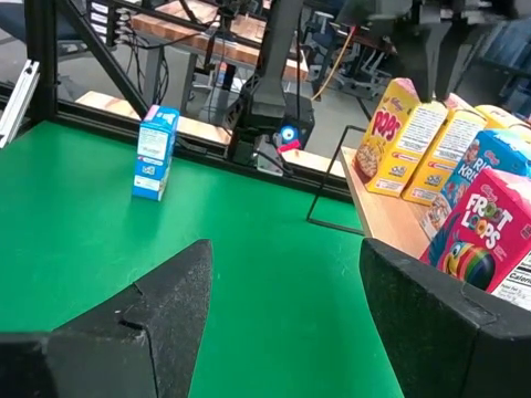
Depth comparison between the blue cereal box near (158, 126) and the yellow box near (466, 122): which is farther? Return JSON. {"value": "blue cereal box"}
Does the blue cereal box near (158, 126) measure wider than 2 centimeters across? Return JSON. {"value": true}
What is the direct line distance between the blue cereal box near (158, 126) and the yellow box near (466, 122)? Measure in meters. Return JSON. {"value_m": 0.372}
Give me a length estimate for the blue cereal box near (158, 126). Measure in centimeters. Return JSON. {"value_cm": 13.4}
